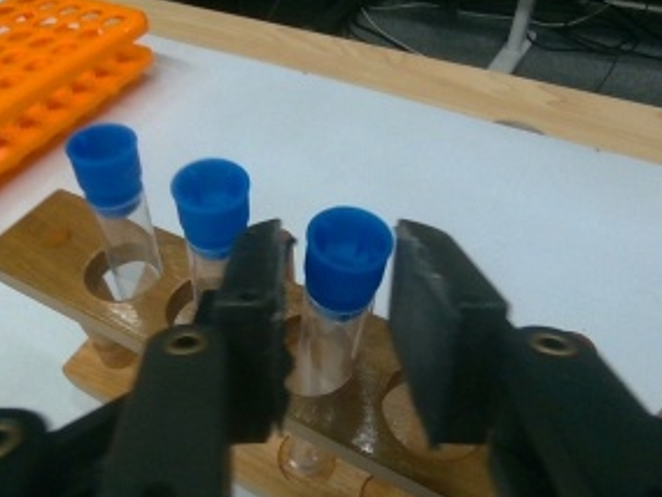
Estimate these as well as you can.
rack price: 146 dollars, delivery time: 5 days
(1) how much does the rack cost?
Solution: the rack costs 146 dollars.
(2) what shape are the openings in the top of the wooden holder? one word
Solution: round
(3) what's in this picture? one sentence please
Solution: a black gripper is positioned around one of three blue-capped clear tubes standing in a wooden rack on a white surface, with an orange rack off to the side.
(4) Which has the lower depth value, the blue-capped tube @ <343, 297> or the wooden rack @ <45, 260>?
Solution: the blue-capped tube
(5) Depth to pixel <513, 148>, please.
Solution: about 0.31 m
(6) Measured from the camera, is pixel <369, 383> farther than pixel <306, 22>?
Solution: nope
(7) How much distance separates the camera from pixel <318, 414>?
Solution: about 0.11 m
